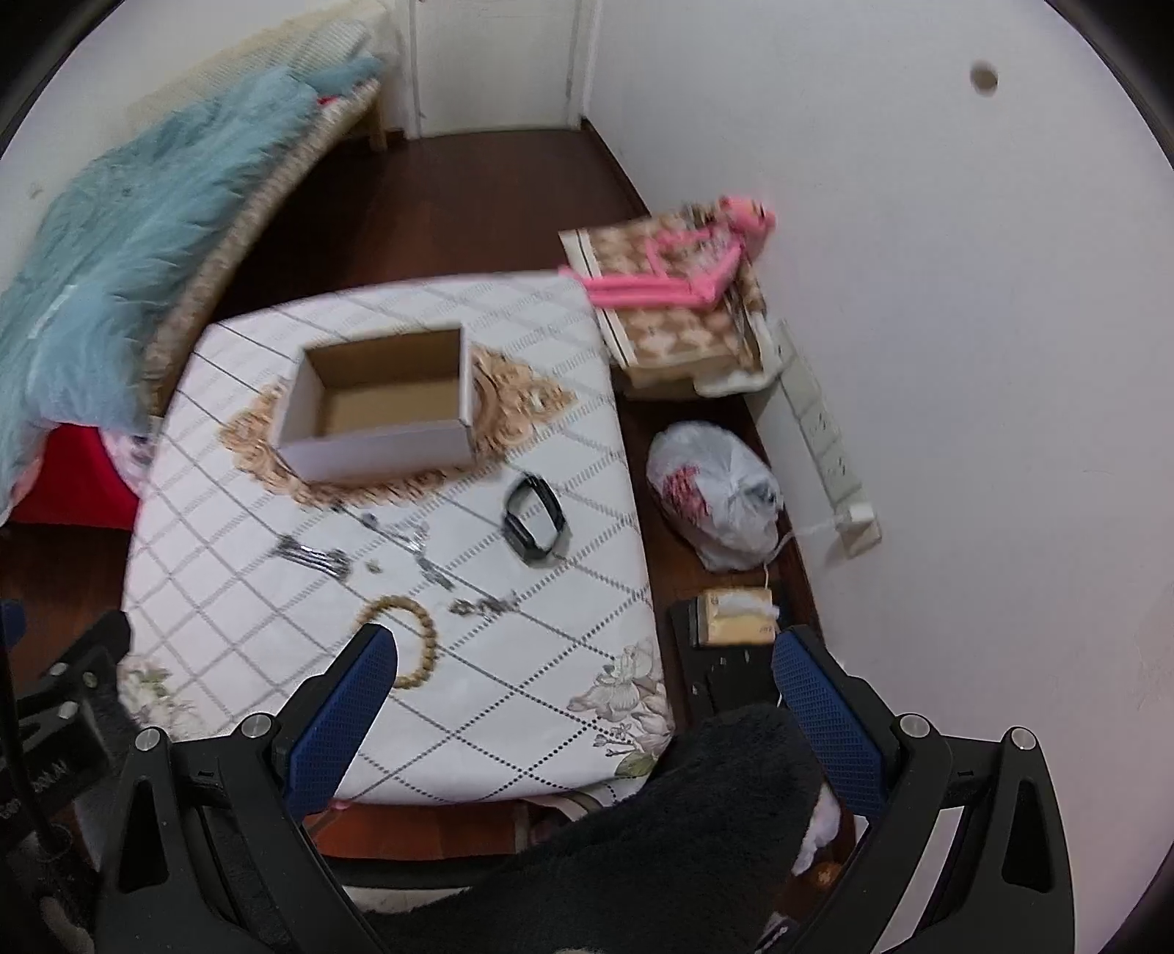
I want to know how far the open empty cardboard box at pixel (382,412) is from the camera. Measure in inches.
Estimated at 16.4 inches.
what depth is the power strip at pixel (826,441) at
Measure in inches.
I'd say 26.8 inches.
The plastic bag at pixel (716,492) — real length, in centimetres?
32.5 centimetres end to end.
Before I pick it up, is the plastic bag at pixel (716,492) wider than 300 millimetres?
No
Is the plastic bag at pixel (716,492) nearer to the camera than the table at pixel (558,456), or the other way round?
The table is closest.
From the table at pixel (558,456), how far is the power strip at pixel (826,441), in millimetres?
Best guess: 507 millimetres.
